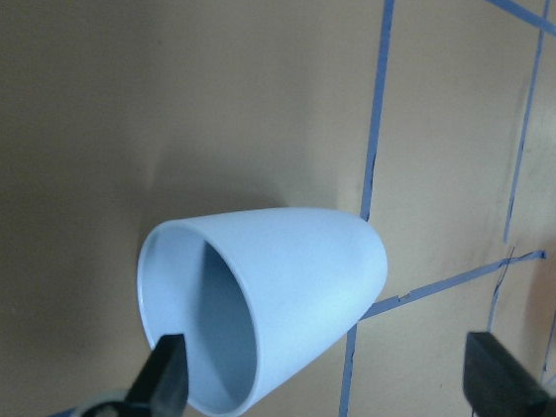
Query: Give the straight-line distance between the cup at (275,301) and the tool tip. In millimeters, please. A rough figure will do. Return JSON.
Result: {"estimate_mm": 22}
